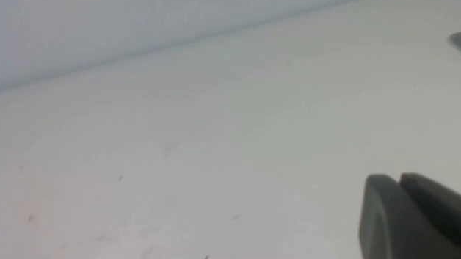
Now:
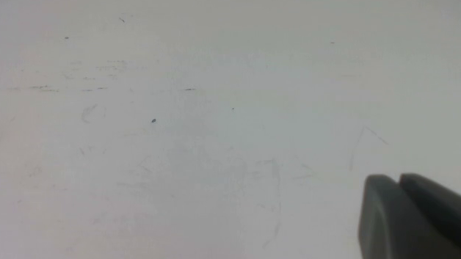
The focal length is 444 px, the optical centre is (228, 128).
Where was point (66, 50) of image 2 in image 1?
[134, 181]
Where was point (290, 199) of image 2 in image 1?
out of view
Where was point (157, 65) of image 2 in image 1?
[216, 185]
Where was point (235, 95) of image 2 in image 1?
[293, 208]
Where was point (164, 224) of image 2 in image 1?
out of view
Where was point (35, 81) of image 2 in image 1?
[111, 219]
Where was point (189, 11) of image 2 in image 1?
[238, 123]
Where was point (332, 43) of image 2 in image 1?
[379, 136]
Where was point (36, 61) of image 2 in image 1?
[109, 198]
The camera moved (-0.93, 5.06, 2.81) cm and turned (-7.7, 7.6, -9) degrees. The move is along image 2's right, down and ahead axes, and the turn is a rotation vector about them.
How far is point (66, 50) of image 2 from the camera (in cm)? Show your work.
In image 1: (134, 181)
Lens distortion: small
Corrected for the turn = (134, 181) rotated by (7.7, -7.6, 9) degrees = (68, 102)
Disparity in y = 102 − 50 = 52 px
Pixels from centre = 102 − 128 = -26 px
Depth = (focal length × move down − pixels from centre × move ahead) ÷ disparity = (444 × 5.06 − (-26) × 2.81) ÷ 52 = (2246.64 − (-73.06)) ÷ 52 = 2319.7 ÷ 52 = 44.6 cm
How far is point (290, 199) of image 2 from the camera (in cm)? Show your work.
In image 1: out of view, so can't triangulate
Estimated depth ≈ 30.6 cm
